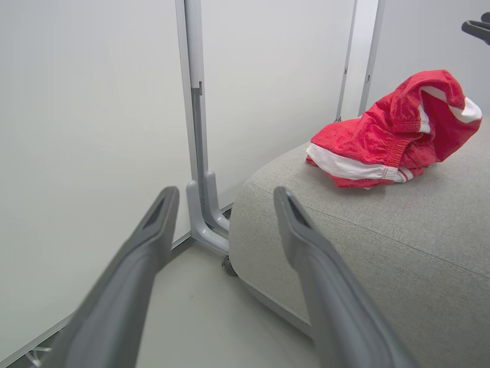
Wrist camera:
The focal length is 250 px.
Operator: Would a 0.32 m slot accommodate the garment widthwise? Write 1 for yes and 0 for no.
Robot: 1
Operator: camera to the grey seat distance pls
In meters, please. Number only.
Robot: 0.302
